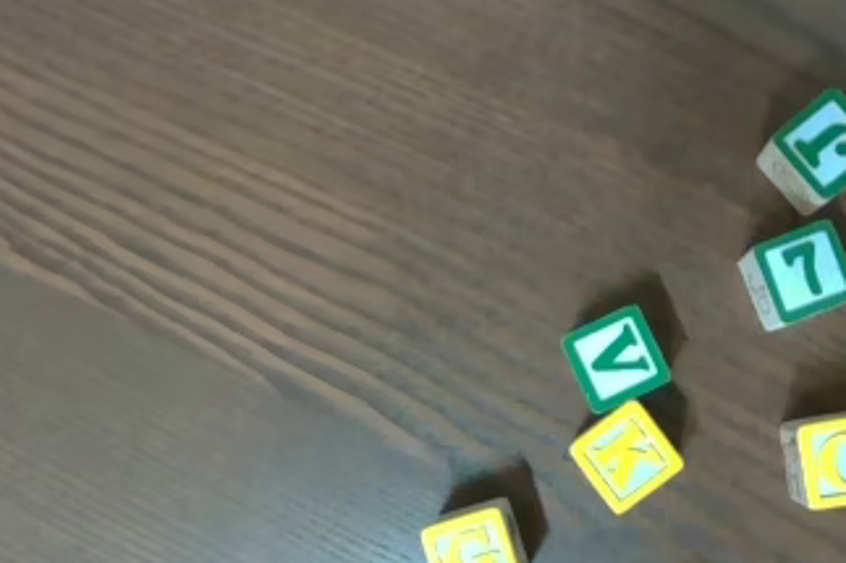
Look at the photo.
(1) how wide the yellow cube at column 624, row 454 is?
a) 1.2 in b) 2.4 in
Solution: a)
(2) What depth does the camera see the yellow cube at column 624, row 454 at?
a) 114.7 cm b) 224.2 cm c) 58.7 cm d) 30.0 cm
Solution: d)
